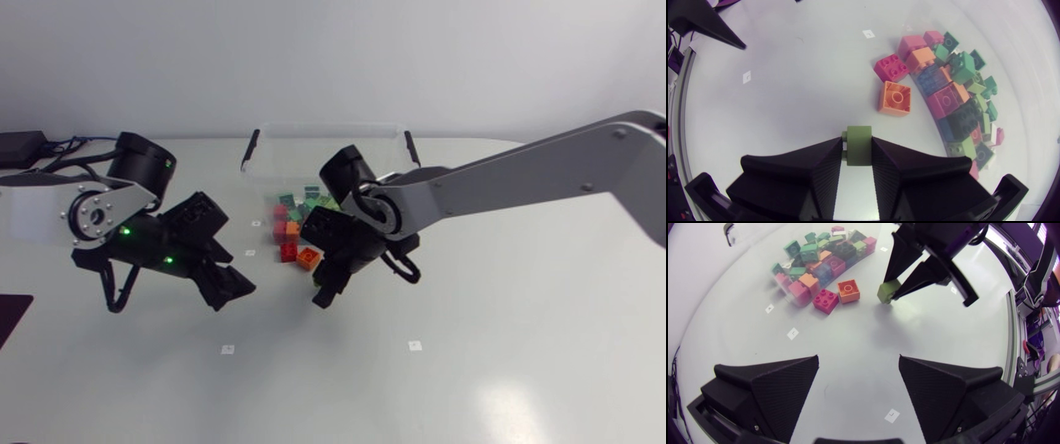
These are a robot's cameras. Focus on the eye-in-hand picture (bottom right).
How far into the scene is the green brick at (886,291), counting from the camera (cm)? Somewhere near 19.1 cm.
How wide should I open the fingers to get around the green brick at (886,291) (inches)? 0.9 in, roughly.
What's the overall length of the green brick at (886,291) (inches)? I'd put the green brick at (886,291) at 1.4 in.
